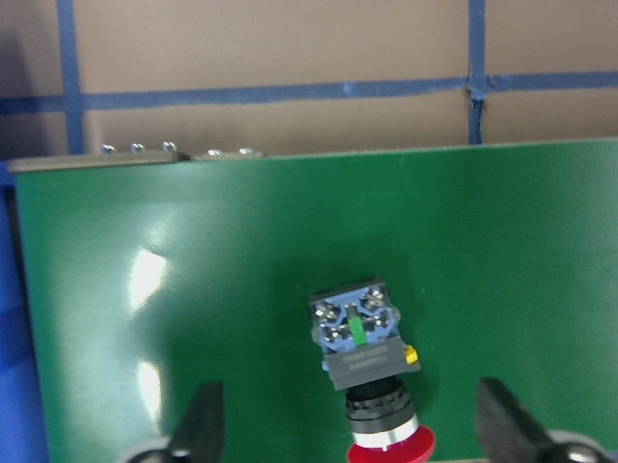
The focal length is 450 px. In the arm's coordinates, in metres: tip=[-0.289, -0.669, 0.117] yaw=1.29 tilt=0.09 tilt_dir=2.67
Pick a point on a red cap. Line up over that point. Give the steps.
Red cap: pixel (417, 448)
Spot straight below the gripper: (337, 355)
Offset right in the image ≈ 0.037 m
Offset up in the image ≈ -0.045 m
Image right, in the arm's axes = (cos(yaw), sin(yaw)) = (cos(1.29), sin(1.29)) = (0.277, 0.961)
Image up, in the arm's axes = (-sin(yaw), cos(yaw)) = (-0.961, 0.277)
Move = offset right · image right + offset up · image up = 0.037 · (0.277, 0.961) + (-0.045) · (-0.961, 0.277) = (0.053, 0.023) m
Target = tip + move = (-0.289, -0.669) + (0.053, 0.023) = (-0.236, -0.646) m
Distance to move = √(0.053² + 0.023²) = 0.058 m
Lined up before moving (within 0.02 m)? 0.058 ≥ 0.02, so no
